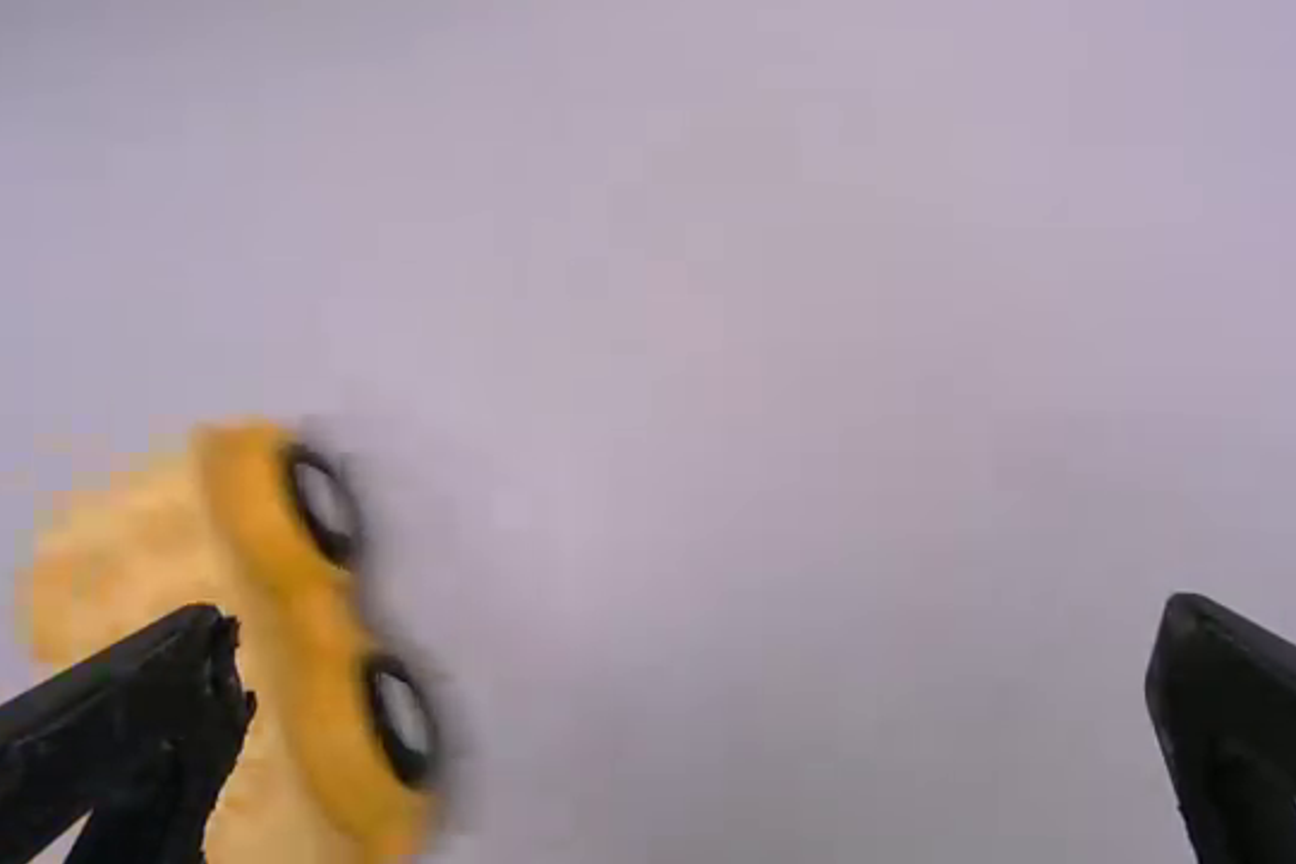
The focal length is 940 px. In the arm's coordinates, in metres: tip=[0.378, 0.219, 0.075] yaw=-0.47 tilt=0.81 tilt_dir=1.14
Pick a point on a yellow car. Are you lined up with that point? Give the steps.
Yellow car: at (240, 525)
Going straight down, the gripper lands at: (720, 658)
Error right in the image: about -0.092 m
Error up in the image: about 0.024 m
Image right, in the arm's axes = (cos(yaw), sin(yaw)) = (cos(-0.47), sin(-0.47)) = (0.892, -0.453)
Image up, in the arm's axes = (-sin(yaw), cos(yaw)) = (0.453, 0.892)
Move = error right * image right + error up * image up = -0.092 * (0.892, -0.453) + 0.024 * (0.453, 0.892) = (-0.071, 0.063) m
New position = tip + move = (0.378, 0.219) + (-0.071, 0.063) = (0.307, 0.282) m
Distance to move = sqrt((-0.071)^2 + 0.063^2) = 0.095 m
Lined up (within 0.02 m)? 0.095 >= 0.02, so no
